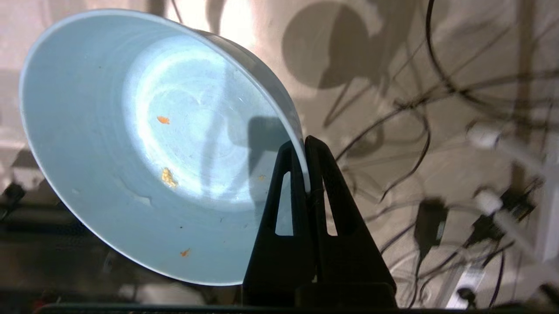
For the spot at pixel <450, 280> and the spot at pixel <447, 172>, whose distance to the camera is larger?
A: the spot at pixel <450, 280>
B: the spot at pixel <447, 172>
A
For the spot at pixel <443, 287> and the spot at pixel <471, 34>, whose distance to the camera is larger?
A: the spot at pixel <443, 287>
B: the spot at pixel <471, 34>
A
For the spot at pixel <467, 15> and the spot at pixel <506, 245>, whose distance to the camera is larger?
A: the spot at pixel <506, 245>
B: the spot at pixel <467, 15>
A
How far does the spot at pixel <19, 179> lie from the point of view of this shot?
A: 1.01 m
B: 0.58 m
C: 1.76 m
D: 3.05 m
B
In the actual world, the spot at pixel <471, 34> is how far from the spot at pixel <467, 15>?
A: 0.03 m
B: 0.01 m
A
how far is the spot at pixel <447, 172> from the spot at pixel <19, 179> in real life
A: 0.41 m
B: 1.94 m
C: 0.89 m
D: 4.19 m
C
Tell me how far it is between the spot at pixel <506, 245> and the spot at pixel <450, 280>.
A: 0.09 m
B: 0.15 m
B
